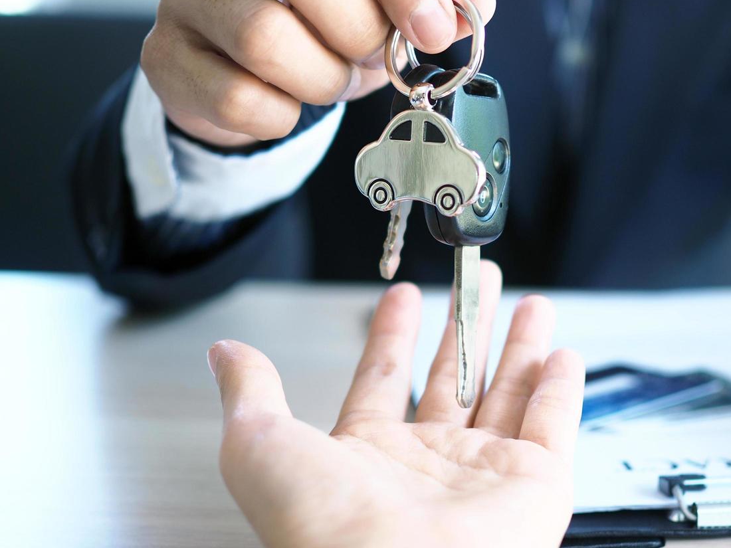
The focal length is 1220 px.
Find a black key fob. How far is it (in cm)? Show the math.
Position in the image: (476, 137)
Endpoints: (452, 70), (482, 244)
Span in pixels = √((482 − 452)² + (244 − 70)²) = 177 px
True span ≈ 6.0 cm
Distance from the camera = focal length × true span / span in pixels = 1220 × 6.0 / 177 = 41.4 cm
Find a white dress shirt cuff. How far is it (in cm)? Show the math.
Position in the image: (207, 170)
Endpoints: (125, 160), (313, 170)
Span in pixels = √((313 − 125)² + (170 − 160)²) = 188 px
True span ≈ 8.9 cm
Distance from the camera = focal length × true span / span in pixels = 1220 × 8.9 / 188 = 57.8 cm
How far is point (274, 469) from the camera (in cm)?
37.4
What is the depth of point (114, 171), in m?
0.623
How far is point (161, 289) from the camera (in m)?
0.635
